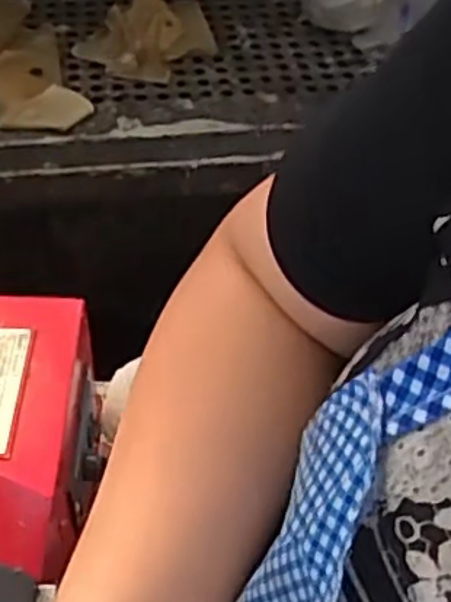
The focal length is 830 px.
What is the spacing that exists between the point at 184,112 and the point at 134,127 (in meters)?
0.061

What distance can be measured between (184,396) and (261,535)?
0.069 meters

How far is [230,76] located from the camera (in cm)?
94.6

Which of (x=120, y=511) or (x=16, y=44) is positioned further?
(x=16, y=44)

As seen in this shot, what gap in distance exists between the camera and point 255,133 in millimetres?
867

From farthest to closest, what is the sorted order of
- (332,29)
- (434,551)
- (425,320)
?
(332,29)
(425,320)
(434,551)

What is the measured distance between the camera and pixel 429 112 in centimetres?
30.1

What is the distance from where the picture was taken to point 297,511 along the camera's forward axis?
0.285 meters

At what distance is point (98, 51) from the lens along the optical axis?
3.060 ft

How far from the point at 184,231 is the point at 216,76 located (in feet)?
1.828

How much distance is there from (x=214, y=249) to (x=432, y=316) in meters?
0.151

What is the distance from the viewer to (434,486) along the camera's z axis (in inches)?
9.30

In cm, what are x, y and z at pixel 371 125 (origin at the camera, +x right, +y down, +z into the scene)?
(5.6, -6.7, 32.4)

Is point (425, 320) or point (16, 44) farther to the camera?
point (16, 44)

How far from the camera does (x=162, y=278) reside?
1551mm

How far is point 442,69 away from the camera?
0.966ft

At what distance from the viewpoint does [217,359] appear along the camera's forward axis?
0.362 metres

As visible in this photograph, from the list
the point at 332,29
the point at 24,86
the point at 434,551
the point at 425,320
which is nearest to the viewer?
the point at 434,551

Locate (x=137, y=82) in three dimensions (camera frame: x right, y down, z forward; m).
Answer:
(-0.096, -0.238, 0.917)

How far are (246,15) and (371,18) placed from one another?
162mm

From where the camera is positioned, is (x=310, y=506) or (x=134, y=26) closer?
(x=310, y=506)

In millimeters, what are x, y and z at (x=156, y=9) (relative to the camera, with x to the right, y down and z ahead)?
(-79, -331, 962)

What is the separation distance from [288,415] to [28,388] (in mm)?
205
